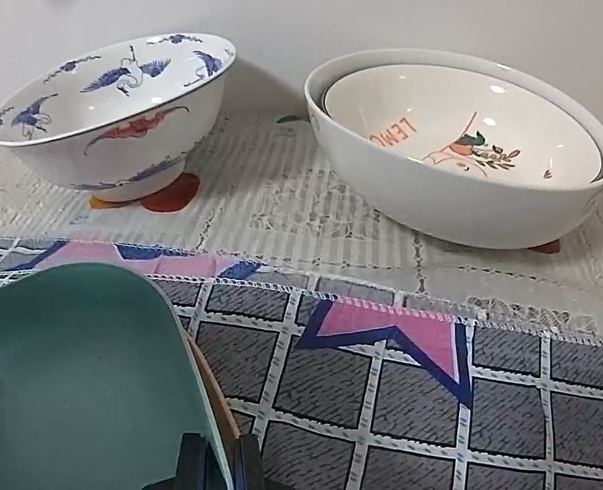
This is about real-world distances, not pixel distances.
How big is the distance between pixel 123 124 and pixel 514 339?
0.735ft

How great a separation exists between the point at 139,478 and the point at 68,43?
1.299 feet

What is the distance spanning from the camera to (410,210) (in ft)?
0.71

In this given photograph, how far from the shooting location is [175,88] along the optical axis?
0.35 metres

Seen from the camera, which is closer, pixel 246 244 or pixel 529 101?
pixel 246 244

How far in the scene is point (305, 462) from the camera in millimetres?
154

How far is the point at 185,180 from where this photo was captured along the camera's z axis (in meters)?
0.31

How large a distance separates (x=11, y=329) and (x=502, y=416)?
207 mm

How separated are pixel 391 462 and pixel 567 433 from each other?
86mm

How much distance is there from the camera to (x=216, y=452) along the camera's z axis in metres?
0.10

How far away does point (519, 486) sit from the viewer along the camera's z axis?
0.476 ft

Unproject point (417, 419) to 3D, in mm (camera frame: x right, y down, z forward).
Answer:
(50, 69, 170)

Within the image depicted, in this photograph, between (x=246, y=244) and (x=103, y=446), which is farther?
(x=246, y=244)

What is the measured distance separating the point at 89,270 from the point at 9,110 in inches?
8.85

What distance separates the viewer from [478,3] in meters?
0.30

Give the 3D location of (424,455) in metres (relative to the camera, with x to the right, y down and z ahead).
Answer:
(0.052, 0.080, 0.158)

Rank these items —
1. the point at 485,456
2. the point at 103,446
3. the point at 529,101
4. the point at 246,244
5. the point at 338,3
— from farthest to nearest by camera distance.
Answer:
the point at 338,3 > the point at 529,101 > the point at 246,244 > the point at 485,456 > the point at 103,446

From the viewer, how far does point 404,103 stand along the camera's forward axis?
0.32 metres

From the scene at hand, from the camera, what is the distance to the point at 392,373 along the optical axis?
0.605ft

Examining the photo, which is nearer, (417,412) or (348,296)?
(417,412)

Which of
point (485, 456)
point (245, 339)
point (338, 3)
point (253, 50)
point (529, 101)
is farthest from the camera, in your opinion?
point (253, 50)

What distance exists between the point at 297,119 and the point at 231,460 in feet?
1.03

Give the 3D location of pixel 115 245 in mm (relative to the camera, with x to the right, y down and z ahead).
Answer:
(-108, -2, 245)
